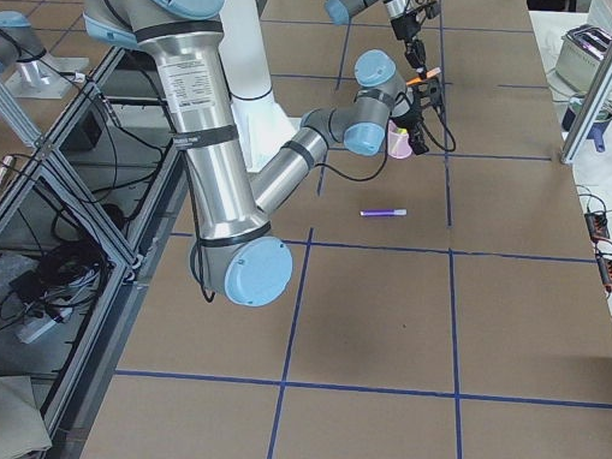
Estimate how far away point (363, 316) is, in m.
1.124
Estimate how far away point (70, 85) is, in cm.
170.3
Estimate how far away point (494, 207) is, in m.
1.340
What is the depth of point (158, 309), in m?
1.133
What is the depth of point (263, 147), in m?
1.423
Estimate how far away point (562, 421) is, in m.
0.978
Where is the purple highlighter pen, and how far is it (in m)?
(391, 213), 1.316 m
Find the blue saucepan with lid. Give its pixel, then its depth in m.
(606, 112), 1.634 m
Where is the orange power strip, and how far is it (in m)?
(598, 225), 1.375 m
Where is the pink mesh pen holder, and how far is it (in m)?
(397, 149), 1.435 m
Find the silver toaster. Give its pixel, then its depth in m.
(582, 49), 1.752 m
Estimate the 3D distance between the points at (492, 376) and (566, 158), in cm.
78.7
